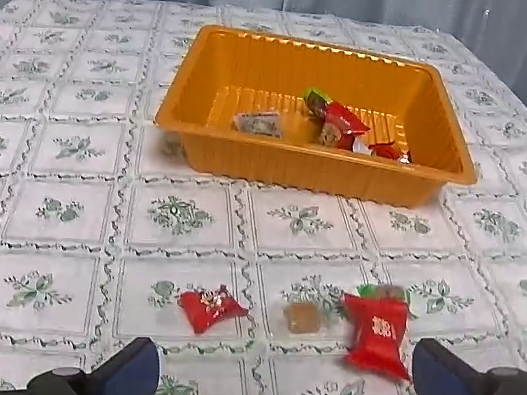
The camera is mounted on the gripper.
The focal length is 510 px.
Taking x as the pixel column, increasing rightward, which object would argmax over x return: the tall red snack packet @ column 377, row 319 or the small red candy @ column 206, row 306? the tall red snack packet
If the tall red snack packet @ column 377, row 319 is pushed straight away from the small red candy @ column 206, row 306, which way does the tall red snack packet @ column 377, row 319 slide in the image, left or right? right
